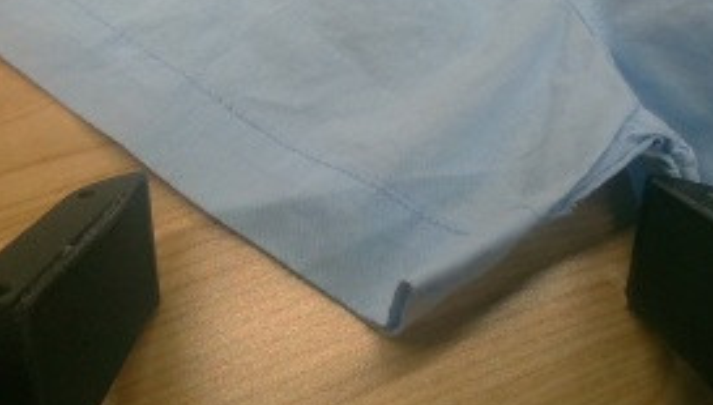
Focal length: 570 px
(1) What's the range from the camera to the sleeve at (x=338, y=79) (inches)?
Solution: Estimated at 4.6in.
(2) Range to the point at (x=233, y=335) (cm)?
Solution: 9.7cm from the camera.
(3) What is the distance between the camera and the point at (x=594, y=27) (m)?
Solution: Roughly 0.102m from the viewpoint.
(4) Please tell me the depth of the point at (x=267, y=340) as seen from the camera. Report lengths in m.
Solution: Maybe 0.097m.
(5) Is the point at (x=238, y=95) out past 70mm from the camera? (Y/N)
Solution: Y
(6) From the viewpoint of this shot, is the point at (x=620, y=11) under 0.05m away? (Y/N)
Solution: N
